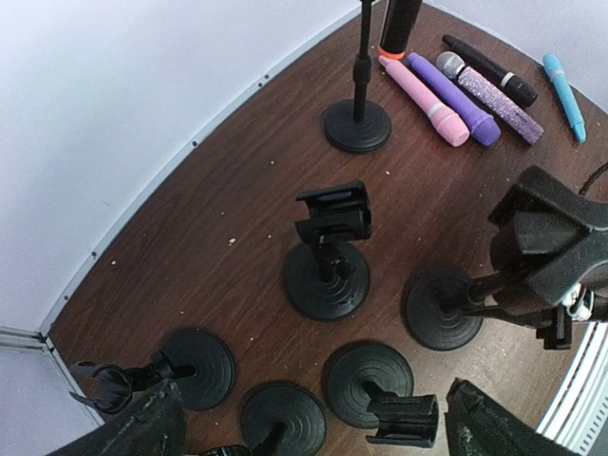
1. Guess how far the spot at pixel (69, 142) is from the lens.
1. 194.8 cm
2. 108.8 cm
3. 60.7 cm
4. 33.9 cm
4.
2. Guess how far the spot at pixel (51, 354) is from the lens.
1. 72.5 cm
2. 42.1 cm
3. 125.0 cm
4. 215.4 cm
2.
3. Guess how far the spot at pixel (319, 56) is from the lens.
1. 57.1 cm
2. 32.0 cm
1.
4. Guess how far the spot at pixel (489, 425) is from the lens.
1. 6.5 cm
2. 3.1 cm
1.
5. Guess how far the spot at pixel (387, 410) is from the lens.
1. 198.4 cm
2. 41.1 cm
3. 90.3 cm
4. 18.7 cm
4.
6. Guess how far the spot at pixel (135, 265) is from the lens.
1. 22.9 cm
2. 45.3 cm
2.
